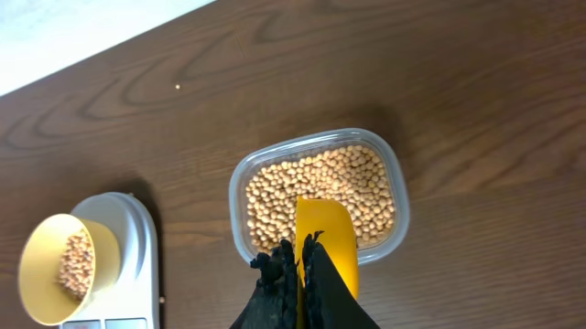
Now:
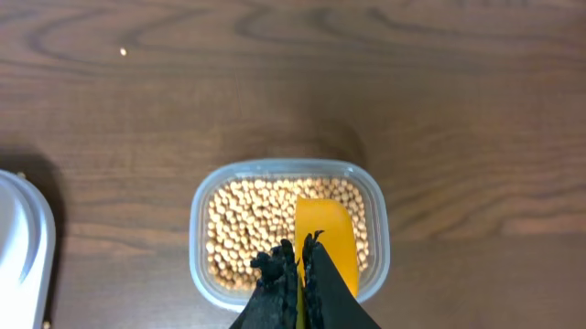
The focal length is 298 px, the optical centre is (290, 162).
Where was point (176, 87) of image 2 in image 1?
[218, 102]
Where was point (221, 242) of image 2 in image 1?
[260, 219]
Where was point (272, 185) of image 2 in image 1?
[297, 163]
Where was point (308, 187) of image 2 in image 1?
[328, 159]
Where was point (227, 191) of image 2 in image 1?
[259, 176]
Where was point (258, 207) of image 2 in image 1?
[289, 185]
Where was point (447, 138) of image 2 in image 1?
[483, 78]
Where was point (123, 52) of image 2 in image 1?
[177, 87]
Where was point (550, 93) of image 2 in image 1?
out of view
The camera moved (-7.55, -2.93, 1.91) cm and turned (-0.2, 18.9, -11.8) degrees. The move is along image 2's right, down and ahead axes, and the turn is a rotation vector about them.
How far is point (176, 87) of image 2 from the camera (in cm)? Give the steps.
Match in image 1: (218, 102)
Lens distortion: small
Without the rotation = (218, 102) rotated by (0.2, -18.9, 11.8) degrees = (118, 66)
Parallax in x = 118 − 176 = -58 px
Pixels from centre = 118 − 290 = -172 px
Depth = (focal length × move right − pixels from centre × move ahead) / parallax = (298 × (-7.55) − (-172) × 1.91) / (-58) = (-2249.9 − (-328.52)) / (-58) = -1921.38 / (-58) = 33.1 cm
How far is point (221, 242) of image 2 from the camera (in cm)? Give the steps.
Match in image 1: (260, 219)
Lens distortion: small
Without the rotation = (260, 219) rotated by (0.2, -18.9, 11.8) degrees = (141, 205)
Parallax in x = 141 − 221 = -80 px
Pixels from centre = 141 − 290 = -149 px
Depth = (focal length × move right − pixels from centre × move ahead) / parallax = (298 × (-7.55) − (-149) × 1.91) / (-80) = (-2249.9 − (-284.59)) / (-80) = -1965.31 / (-80) = 24.6 cm
